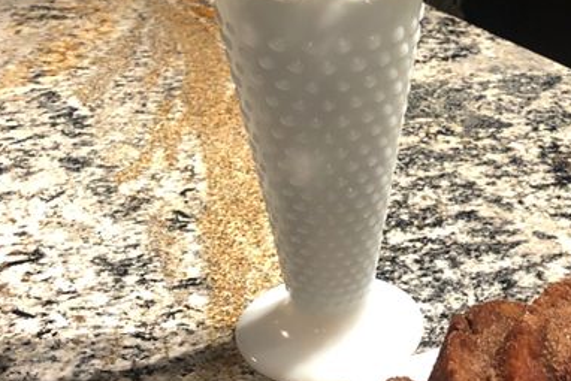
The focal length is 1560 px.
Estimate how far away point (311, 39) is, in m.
0.726
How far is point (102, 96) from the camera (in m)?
0.981
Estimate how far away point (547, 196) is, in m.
0.912
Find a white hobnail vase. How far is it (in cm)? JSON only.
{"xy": [326, 169], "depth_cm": 75.4}
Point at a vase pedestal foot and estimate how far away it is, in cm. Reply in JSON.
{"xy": [328, 339], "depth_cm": 79.8}
